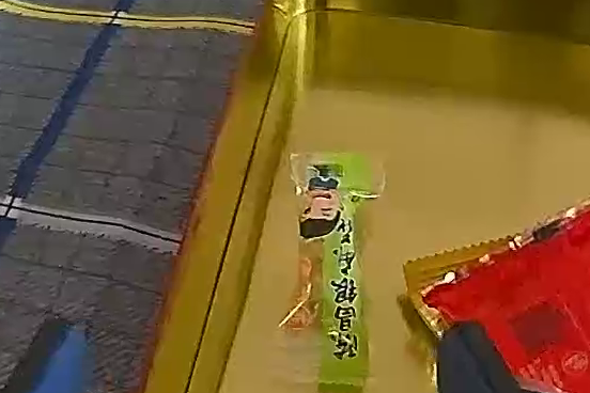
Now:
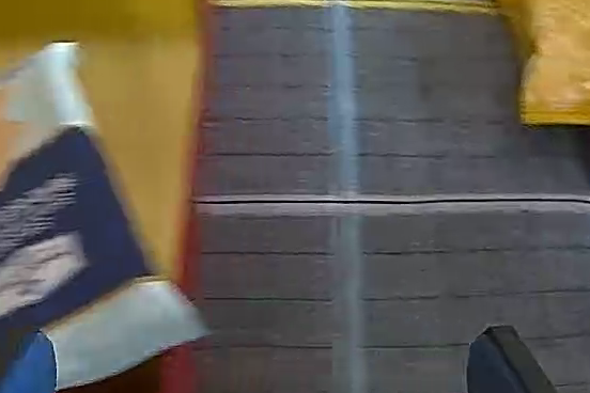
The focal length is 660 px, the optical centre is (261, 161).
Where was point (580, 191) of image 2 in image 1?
out of view
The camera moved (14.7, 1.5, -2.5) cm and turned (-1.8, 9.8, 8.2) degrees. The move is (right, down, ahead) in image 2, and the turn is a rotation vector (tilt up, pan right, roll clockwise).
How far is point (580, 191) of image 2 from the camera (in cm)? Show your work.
In image 1: out of view, so can't triangulate
Estimated depth ≈ 23.4 cm
